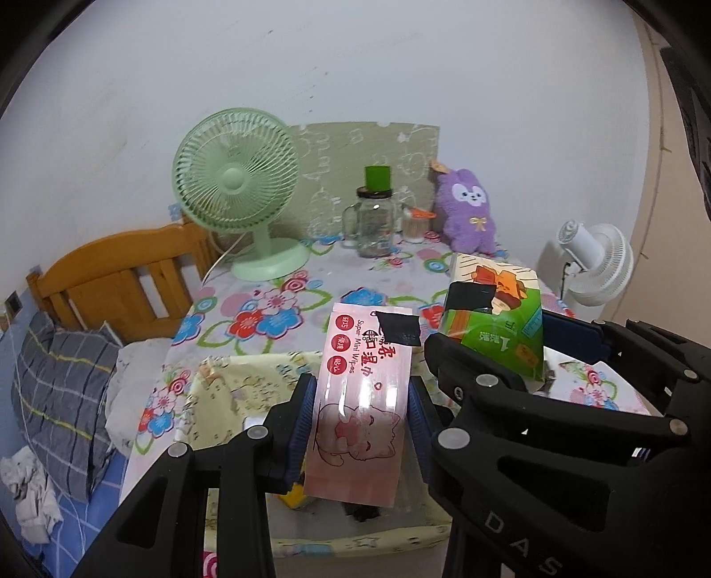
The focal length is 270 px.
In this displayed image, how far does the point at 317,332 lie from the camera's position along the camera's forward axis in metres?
0.39

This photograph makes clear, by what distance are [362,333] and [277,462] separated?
7.1 centimetres

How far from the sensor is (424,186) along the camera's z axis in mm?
625

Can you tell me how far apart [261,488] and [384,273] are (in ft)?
1.57

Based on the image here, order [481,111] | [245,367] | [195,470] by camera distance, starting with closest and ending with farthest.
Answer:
[195,470]
[245,367]
[481,111]

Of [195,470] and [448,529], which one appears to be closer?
[195,470]

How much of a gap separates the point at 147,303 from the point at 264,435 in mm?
866

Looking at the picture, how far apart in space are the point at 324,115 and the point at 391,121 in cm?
15.2

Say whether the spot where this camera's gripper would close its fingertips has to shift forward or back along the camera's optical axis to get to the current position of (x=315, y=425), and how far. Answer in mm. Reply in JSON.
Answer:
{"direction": "back", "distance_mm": 23}

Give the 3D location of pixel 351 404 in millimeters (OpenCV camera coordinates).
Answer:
(-3, 39, 110)

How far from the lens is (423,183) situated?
620 millimetres

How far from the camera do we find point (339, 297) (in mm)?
456

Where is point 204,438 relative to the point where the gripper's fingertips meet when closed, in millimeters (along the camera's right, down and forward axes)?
(-123, 67, 47)

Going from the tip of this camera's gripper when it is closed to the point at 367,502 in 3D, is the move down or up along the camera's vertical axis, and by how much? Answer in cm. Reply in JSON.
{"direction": "down", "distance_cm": 4.7}

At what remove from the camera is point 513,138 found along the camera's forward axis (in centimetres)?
55.1

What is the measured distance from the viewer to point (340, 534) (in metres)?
0.17

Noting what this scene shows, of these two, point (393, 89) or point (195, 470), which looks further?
point (393, 89)

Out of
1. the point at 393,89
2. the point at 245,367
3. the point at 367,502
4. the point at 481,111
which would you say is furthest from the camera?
the point at 481,111

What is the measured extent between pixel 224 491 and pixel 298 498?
0.547ft

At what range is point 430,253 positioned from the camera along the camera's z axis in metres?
0.58

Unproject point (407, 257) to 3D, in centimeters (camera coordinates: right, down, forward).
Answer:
(10.4, -11.2, 56.6)

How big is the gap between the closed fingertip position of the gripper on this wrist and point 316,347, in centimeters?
24.1

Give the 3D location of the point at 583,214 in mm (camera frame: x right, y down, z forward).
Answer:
(832, -357, 708)

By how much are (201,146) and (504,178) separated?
72.9cm

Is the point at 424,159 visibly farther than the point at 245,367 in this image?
Yes

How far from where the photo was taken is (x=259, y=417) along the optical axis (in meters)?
0.26

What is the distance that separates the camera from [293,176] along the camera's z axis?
39.9 cm
